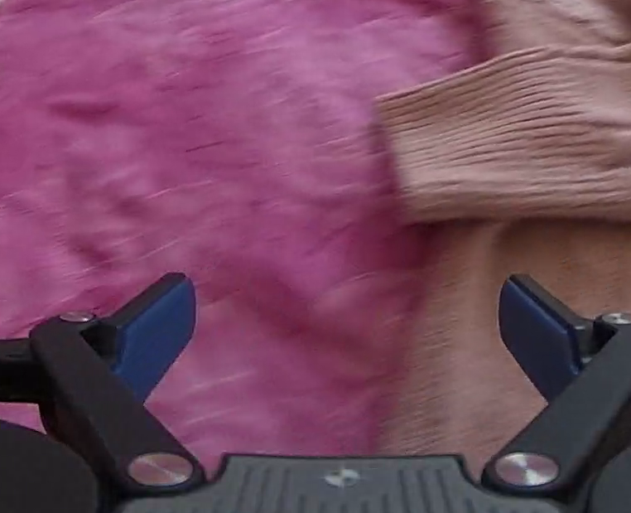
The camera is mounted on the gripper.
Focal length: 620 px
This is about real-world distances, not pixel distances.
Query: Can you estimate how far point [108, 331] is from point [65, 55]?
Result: 23.5 centimeters.
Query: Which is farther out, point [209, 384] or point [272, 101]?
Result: Point [272, 101].
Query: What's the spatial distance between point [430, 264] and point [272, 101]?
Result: 10.8 centimeters.
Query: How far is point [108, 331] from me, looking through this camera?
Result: 11.3 centimeters.
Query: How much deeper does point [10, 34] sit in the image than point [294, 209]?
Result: 6.2 centimeters.
